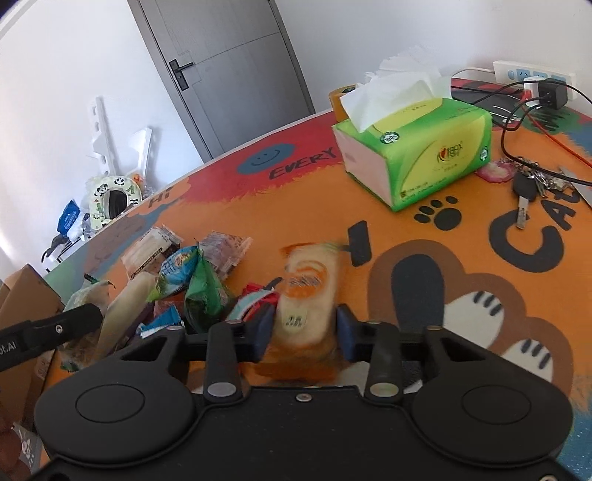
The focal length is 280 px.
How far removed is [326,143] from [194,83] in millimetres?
1608

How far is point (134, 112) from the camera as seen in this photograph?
56.61 inches

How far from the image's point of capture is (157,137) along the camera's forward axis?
1.59 meters

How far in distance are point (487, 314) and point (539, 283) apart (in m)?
0.05

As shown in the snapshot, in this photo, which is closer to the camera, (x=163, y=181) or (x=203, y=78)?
(x=203, y=78)

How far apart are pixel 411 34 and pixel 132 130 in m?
1.73

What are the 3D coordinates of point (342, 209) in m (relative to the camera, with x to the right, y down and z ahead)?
(0.037, -0.032, 0.256)

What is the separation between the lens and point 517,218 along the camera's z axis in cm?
17.6

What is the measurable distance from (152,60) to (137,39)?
209mm

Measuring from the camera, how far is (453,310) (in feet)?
0.48

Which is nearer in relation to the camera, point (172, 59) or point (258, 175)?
point (258, 175)

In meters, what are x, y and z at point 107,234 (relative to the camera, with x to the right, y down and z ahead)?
(-0.395, -0.020, 0.457)

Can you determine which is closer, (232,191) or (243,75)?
(232,191)

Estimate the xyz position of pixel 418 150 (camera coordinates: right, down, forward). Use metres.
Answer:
(0.089, -0.073, 0.194)

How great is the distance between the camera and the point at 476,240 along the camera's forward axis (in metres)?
0.18

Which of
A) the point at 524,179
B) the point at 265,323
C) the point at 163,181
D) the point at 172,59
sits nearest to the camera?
the point at 265,323

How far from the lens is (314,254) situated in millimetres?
165

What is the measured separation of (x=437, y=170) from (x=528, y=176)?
3.95 inches

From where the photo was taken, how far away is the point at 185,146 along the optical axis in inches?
67.00

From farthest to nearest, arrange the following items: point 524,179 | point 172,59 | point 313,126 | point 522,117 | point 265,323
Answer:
point 172,59, point 313,126, point 522,117, point 524,179, point 265,323

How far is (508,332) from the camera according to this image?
0.401ft

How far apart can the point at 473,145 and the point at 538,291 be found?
0.14 metres

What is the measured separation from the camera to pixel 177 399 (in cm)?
5.0
